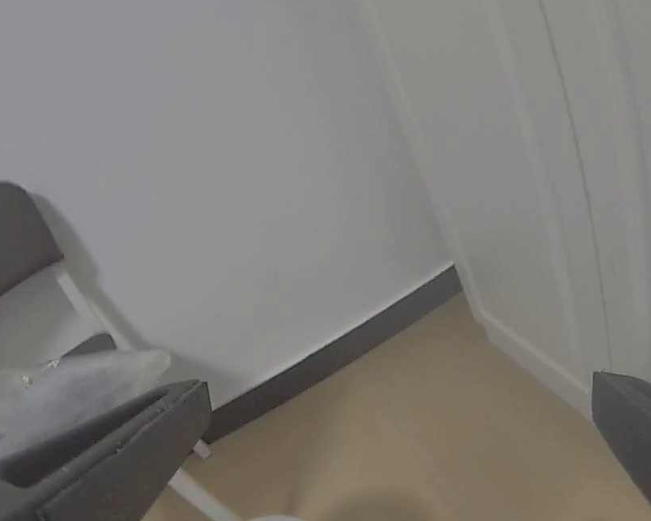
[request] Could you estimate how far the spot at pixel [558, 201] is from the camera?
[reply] approximately 40.5 centimeters
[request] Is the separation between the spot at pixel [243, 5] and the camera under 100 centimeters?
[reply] yes
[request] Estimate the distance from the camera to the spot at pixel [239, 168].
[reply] approximately 84.4 centimeters
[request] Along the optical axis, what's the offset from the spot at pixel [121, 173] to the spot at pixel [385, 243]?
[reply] approximately 22.0 centimeters
